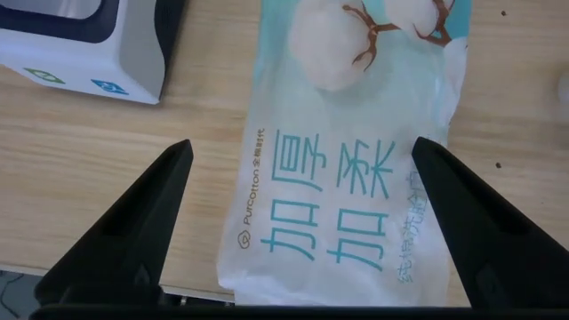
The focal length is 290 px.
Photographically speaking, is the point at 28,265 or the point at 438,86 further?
the point at 28,265

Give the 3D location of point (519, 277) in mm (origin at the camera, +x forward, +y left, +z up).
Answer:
(68, -55, -27)

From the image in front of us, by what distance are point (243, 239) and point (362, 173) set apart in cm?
6.1

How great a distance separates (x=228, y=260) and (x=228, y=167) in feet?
0.276

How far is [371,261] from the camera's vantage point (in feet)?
0.405

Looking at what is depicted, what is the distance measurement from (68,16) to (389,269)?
204 millimetres

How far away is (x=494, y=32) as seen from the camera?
7.86 inches

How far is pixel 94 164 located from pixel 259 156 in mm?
148

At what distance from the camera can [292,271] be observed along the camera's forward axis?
0.417 ft

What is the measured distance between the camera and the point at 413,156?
12.5cm

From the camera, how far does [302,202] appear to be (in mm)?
129

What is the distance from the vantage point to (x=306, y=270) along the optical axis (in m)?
0.126

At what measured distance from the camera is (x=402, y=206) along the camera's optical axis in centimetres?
12.5

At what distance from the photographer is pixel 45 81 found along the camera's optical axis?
198 mm

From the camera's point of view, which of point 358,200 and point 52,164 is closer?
point 358,200

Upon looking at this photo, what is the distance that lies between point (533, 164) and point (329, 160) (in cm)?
15.6

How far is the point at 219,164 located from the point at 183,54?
0.084 meters

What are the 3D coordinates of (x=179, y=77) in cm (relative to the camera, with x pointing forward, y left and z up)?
(21.2, 7.6, 6.0)

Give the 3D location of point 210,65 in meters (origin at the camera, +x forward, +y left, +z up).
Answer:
(0.211, 0.053, 0.069)

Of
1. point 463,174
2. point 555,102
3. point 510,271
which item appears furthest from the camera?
point 555,102

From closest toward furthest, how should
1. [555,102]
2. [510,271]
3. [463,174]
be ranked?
[510,271], [463,174], [555,102]

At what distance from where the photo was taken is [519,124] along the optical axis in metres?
0.193

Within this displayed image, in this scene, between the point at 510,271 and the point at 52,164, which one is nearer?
the point at 510,271
